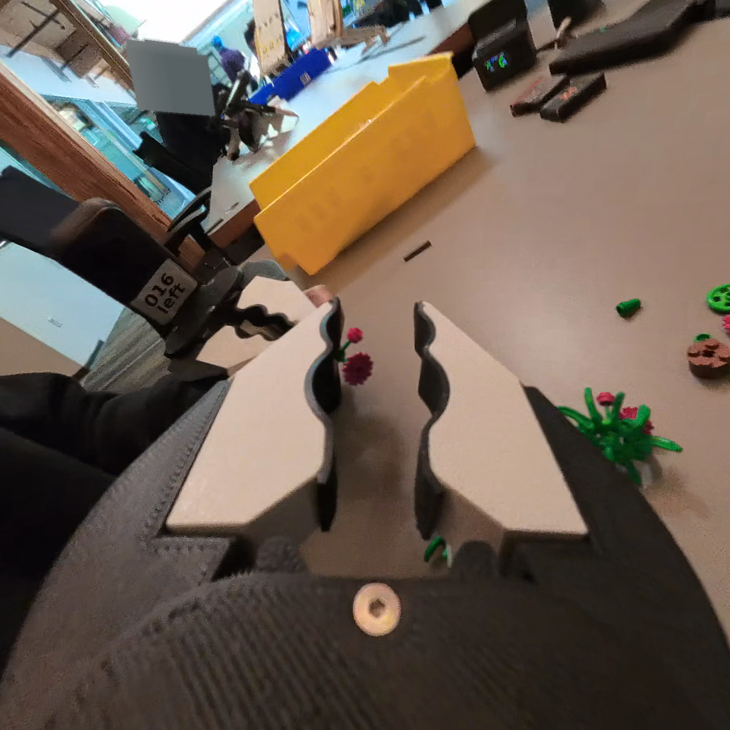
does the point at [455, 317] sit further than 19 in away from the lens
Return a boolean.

false

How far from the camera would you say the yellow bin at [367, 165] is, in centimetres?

Roughly 43.3 cm.

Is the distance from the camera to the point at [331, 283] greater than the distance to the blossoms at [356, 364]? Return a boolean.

true

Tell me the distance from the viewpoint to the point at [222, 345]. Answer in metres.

0.221 m from the camera.

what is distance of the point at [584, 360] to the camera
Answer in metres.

It's 0.219 m away.

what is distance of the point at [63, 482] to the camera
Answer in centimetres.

I'd say 30.1 cm.

